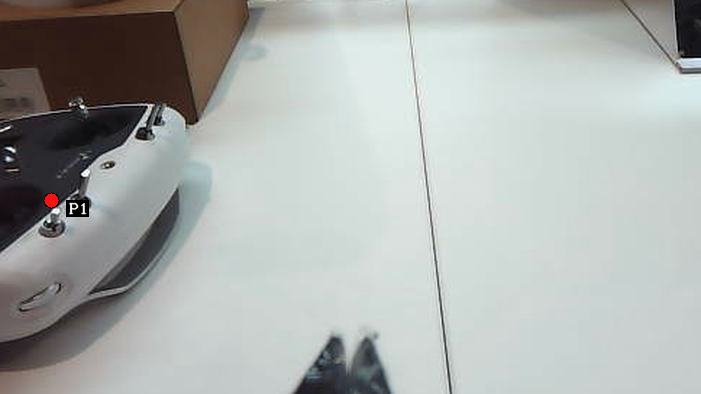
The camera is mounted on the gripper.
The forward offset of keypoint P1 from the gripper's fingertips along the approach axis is 18.9 centimeters.
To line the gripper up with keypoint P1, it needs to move 16.8 centimeters left.
